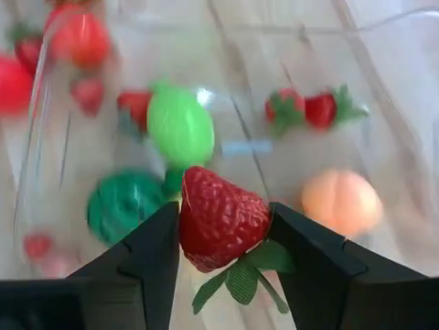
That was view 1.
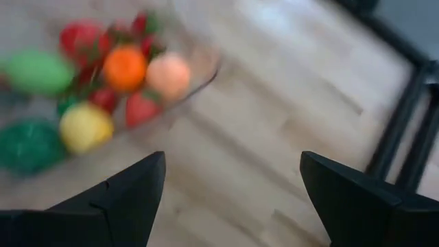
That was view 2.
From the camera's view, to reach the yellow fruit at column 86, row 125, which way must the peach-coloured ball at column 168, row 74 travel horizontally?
Left
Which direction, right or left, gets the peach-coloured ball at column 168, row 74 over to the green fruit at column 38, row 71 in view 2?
Left
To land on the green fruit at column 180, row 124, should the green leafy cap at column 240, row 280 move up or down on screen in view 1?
Up
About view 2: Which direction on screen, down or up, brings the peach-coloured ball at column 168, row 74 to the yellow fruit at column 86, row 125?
Down
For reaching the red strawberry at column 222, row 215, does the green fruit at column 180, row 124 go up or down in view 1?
Down
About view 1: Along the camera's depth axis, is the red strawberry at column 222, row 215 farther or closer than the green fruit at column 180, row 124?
Closer
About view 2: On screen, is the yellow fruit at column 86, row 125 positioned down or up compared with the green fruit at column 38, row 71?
Down
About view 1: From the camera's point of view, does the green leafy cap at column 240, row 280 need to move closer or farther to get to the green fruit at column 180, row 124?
Farther
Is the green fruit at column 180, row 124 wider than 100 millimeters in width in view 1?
No
